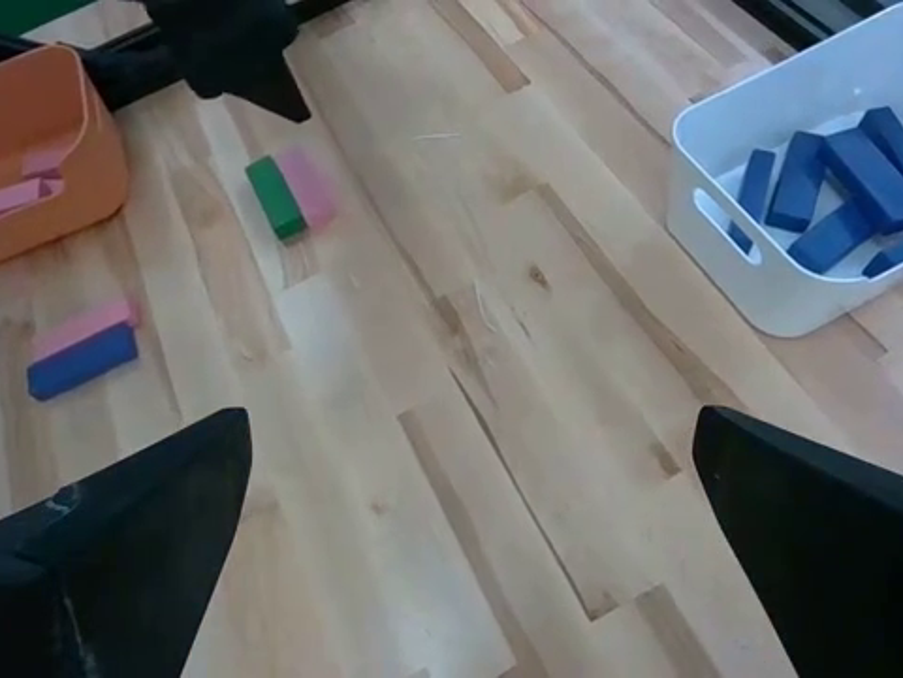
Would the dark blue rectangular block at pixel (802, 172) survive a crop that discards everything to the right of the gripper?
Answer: No.
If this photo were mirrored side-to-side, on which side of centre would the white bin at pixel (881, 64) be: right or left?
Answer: Left.
